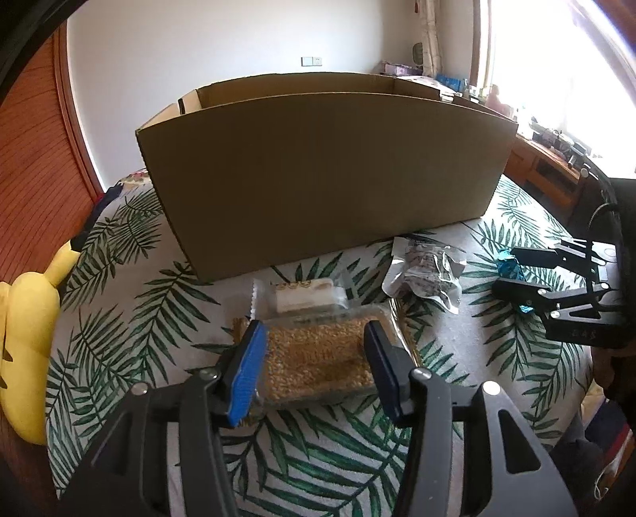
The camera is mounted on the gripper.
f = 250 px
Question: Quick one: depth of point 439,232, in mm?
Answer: Approx. 214 millimeters.

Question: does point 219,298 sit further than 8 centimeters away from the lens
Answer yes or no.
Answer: Yes.

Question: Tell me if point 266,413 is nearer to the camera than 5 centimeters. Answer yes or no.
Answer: No.

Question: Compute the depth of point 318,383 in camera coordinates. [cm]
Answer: Approx. 11.0 centimeters.

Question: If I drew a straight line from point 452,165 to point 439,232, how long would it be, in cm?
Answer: Approx. 7.2 centimeters.

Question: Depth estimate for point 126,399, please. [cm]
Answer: Approx. 5.3 centimeters.

